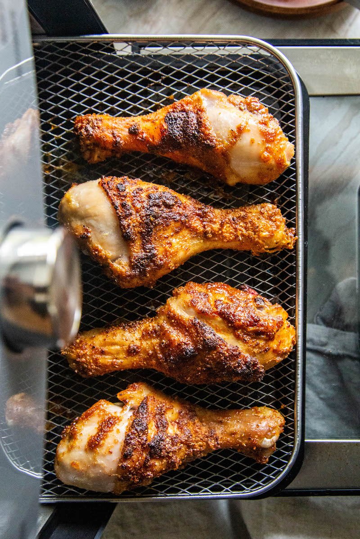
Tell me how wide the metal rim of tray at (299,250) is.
25.8cm
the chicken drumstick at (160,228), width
5.3cm
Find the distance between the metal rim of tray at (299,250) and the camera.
37.2cm
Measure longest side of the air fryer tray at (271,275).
26.5cm
